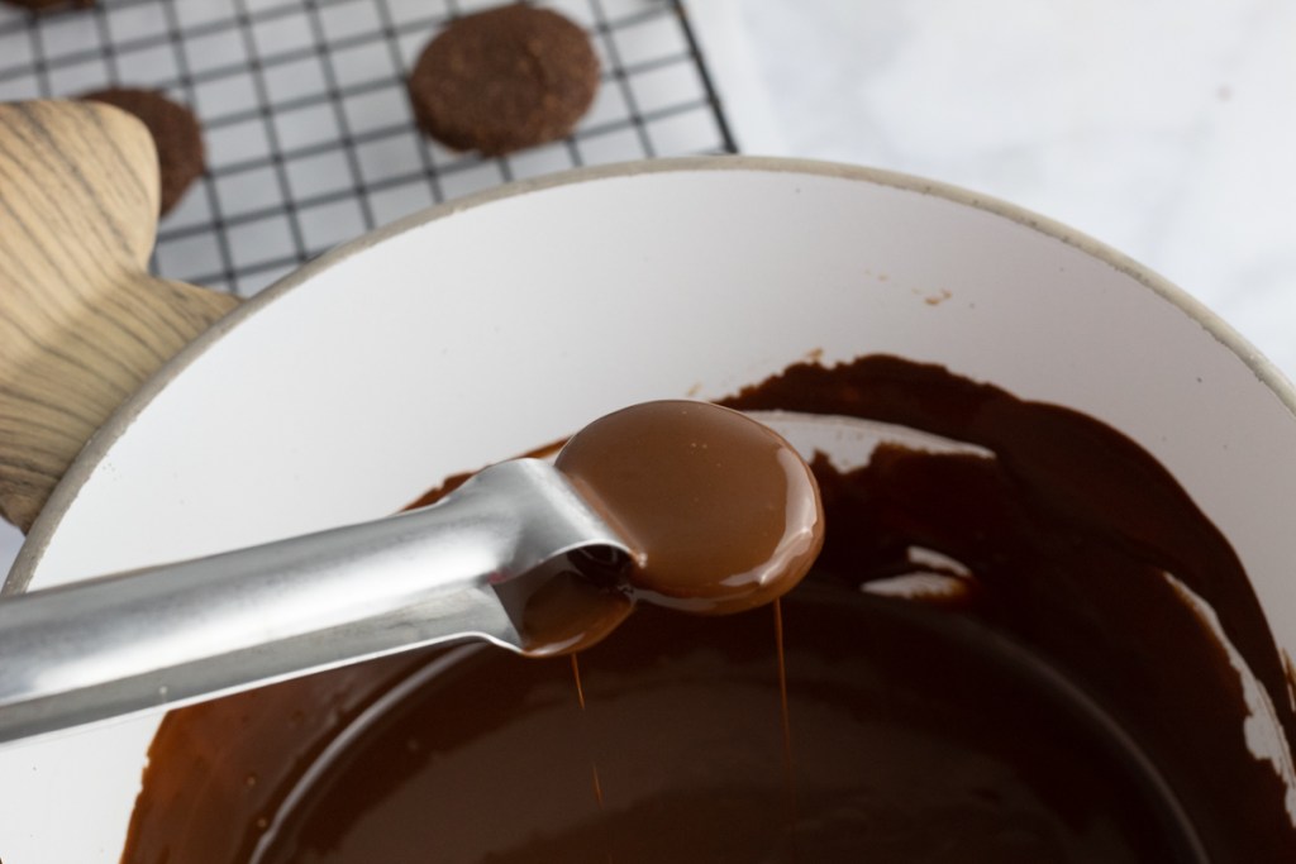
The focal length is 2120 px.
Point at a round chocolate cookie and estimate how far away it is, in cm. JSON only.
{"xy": [165, 137], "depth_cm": 53.3}
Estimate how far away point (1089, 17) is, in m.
0.571
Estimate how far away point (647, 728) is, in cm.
45.1
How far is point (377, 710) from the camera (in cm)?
45.8
